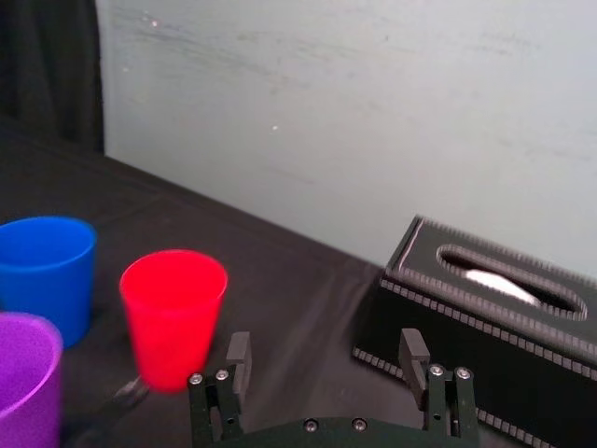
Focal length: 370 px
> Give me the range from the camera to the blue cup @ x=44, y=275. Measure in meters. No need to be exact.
Roughly 0.22 m from the viewpoint.
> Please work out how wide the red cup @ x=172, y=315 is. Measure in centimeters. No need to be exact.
Roughly 6 cm.
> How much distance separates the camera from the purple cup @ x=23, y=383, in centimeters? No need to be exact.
I'd estimate 20 cm.
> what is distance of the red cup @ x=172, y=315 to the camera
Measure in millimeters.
About 206 mm from the camera.
